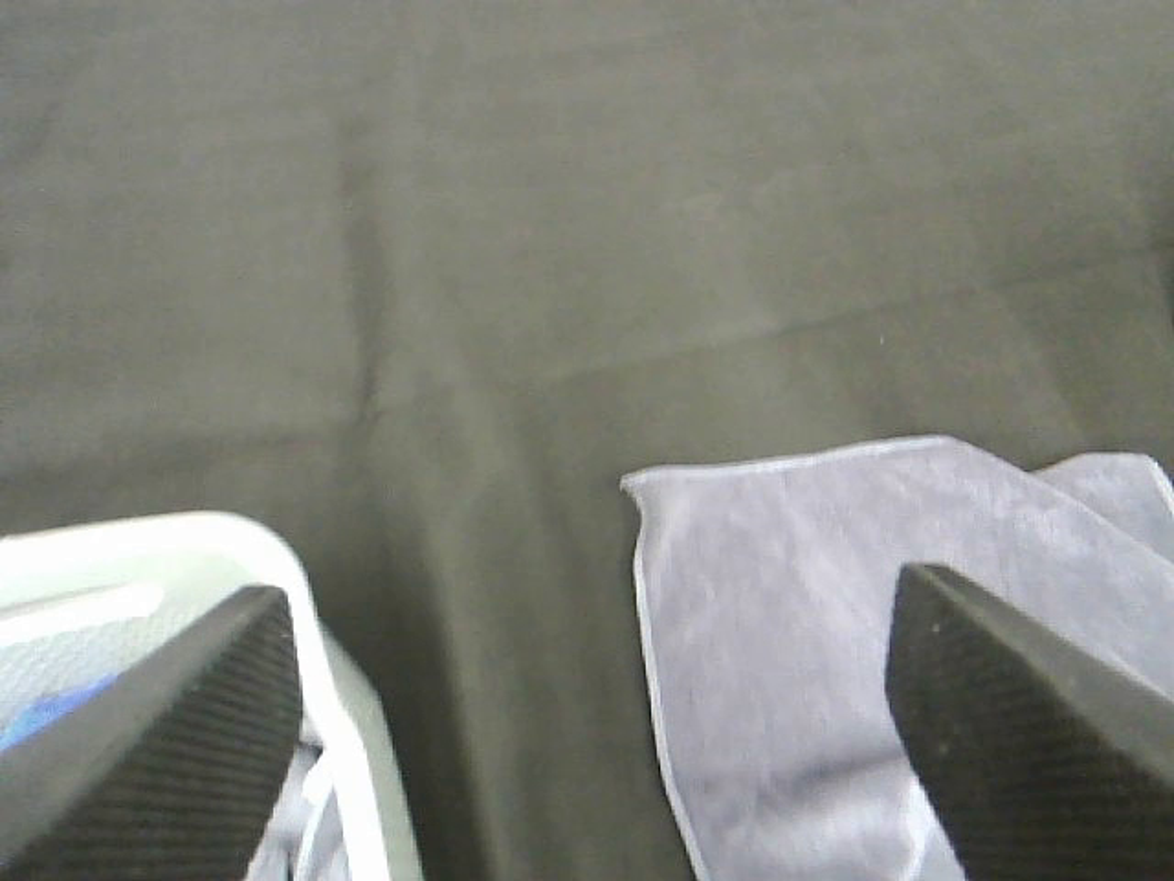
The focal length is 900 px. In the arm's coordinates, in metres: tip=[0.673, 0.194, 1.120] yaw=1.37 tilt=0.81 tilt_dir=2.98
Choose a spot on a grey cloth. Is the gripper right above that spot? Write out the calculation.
Grey cloth: pixel (767, 560)
Where the gripper would land: (587, 788)
Offset right in the picture ≈ 0.103 m
Offset up in the picture ≈ 0.121 m
Picture right, in the arm's axes = (cos(yaw), sin(yaw)) = (cos(1.37), sin(1.37)) = (0.199, 0.980)
Picture up, in the arm's axes = (-sin(yaw), cos(yaw)) = (-0.980, 0.199)
Move = offset right × picture right + offset up × picture up = 0.103 × (0.199, 0.980) + 0.121 × (-0.980, 0.199) = (-0.098, 0.125) m
New position = tip + move = (0.673, 0.194) + (-0.098, 0.125) = (0.575, 0.319) m
Distance to move = √((-0.098)² + 0.125²) = 0.159 m
Lined up (within 0.02 m)? 0.159 ≥ 0.02, so no
